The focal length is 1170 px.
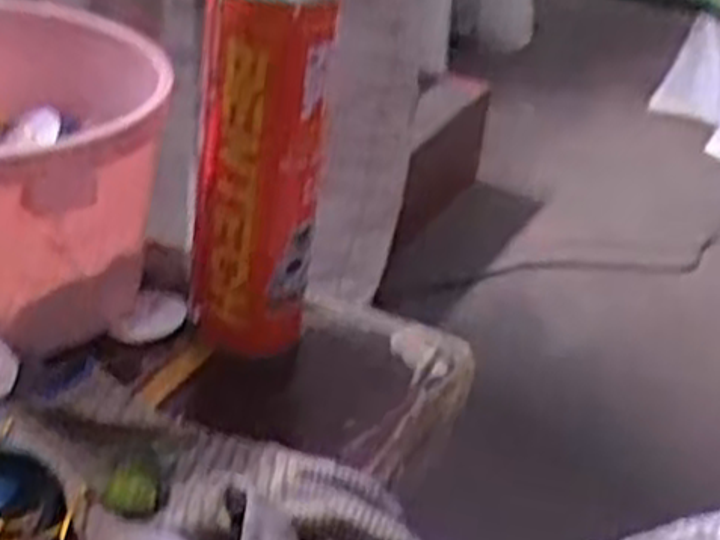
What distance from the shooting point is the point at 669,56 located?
2146mm

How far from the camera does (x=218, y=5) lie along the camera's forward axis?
0.55 metres

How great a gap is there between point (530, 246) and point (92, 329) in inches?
49.15

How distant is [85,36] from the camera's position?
66.0 cm

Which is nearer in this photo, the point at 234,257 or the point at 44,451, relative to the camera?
the point at 44,451

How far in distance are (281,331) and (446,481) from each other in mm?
1279

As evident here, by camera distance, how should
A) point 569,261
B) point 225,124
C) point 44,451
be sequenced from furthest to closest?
point 569,261
point 225,124
point 44,451

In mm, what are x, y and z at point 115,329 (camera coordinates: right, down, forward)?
(-133, 32, 628)

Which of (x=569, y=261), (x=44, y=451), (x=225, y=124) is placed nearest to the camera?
(x=44, y=451)

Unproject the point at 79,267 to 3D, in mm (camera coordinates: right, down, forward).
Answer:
(-141, -1, 577)

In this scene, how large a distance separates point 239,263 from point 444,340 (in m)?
0.13

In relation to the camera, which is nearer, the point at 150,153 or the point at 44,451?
the point at 44,451

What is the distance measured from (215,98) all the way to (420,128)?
44.94 inches

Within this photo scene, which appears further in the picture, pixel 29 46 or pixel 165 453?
pixel 29 46

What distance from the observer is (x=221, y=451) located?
1.818 feet

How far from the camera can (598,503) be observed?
1.88 meters

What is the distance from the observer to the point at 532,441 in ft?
6.02

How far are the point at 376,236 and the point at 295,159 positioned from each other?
81.2 cm

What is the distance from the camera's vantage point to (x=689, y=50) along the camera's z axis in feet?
6.82

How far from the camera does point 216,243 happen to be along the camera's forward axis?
0.61 meters

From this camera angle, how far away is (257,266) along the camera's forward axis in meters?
0.61

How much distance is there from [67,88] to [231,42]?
0.17m

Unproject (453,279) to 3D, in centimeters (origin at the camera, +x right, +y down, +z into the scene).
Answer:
(13.9, 1.5, 176.0)
